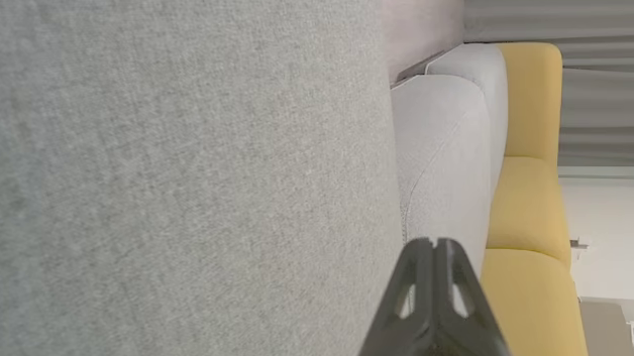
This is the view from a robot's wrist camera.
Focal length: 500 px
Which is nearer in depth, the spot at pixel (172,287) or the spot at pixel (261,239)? the spot at pixel (172,287)
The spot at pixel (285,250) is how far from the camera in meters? about 0.220 meters
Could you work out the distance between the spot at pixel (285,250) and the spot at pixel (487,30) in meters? about 3.480 meters
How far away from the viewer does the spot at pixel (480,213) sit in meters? about 1.190 meters
